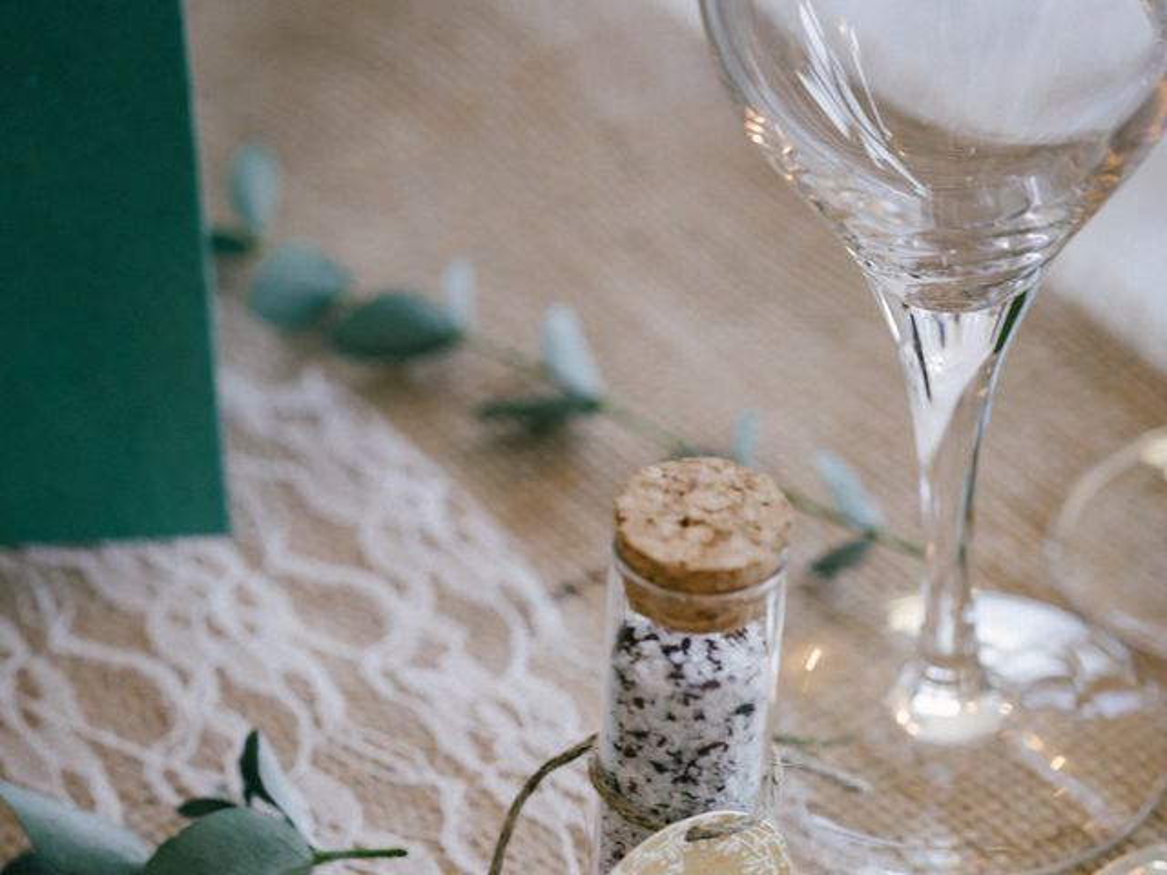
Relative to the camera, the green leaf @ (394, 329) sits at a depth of 51 cm.
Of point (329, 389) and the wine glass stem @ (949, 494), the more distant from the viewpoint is point (329, 389).
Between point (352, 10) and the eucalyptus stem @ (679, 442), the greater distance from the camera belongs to point (352, 10).
